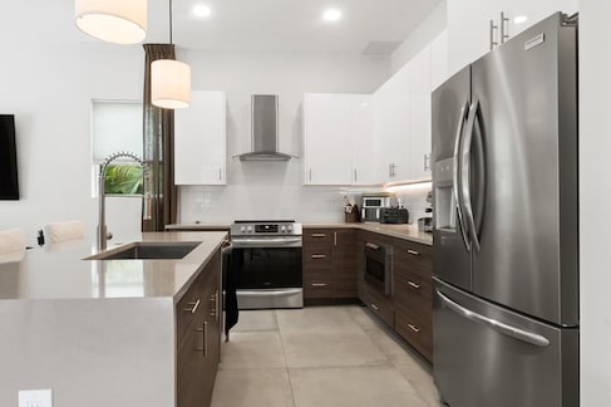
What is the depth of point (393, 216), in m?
4.297
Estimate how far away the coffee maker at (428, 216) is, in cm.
329.5
